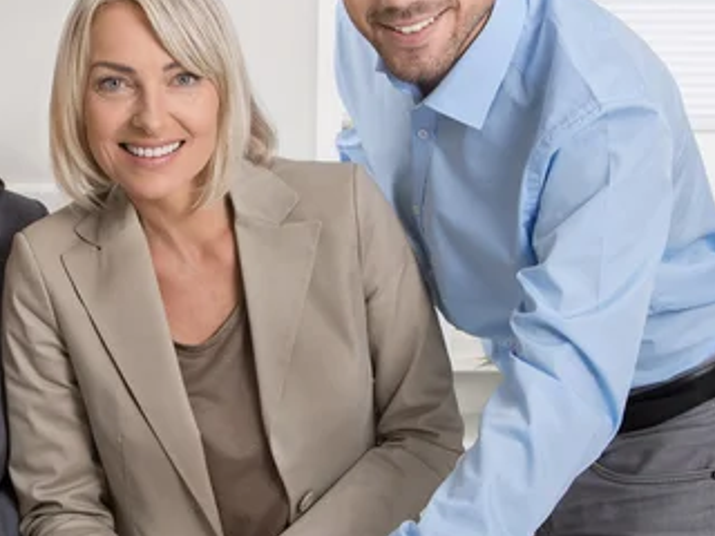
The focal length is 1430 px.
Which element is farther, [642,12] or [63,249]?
[642,12]

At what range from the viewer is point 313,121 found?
3.71 metres

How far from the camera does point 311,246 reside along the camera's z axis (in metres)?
1.89

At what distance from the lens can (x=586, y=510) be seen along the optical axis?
7.05 ft

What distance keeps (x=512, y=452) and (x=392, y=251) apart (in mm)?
448

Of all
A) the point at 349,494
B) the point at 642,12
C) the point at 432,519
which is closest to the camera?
the point at 432,519

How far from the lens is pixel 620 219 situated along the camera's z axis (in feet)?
5.46

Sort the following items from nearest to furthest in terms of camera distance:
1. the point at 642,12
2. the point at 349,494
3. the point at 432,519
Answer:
the point at 432,519 < the point at 349,494 < the point at 642,12

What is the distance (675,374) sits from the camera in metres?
2.08

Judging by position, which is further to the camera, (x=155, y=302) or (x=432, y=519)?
(x=155, y=302)

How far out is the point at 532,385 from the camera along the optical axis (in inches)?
61.7

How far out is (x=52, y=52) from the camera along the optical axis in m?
3.67

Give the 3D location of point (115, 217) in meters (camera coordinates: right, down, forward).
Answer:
(-0.32, -0.07, 1.90)

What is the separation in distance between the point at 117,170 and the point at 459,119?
452 mm

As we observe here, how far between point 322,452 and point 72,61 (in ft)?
1.97

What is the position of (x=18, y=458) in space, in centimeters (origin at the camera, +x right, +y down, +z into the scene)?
(-44, 25, 184)

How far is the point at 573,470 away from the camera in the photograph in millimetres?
1591

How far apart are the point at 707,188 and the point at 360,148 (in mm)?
546

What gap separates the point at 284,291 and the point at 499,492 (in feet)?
1.54

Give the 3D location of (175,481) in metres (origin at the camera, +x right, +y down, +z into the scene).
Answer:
(-0.24, 0.28, 1.84)

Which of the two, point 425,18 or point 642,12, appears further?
point 642,12

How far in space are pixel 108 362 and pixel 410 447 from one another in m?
0.41

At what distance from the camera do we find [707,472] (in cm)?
208
